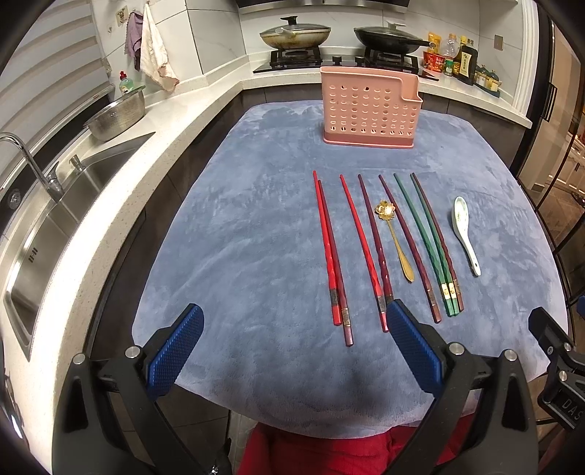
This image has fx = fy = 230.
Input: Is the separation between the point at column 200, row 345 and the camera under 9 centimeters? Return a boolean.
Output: false
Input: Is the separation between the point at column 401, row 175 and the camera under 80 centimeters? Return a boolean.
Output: true
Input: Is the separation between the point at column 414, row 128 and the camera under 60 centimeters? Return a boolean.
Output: true
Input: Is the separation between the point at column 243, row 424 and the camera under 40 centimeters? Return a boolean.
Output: false
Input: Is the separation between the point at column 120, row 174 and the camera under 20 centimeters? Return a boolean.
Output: false
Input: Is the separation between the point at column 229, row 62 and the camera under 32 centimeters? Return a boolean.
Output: false
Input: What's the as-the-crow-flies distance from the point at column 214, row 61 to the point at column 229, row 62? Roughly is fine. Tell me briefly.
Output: Looks like 15 centimeters.
